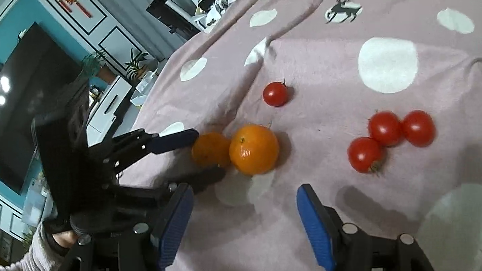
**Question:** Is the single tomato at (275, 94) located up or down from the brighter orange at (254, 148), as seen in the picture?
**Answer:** up

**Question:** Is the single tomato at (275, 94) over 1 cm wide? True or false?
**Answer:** true

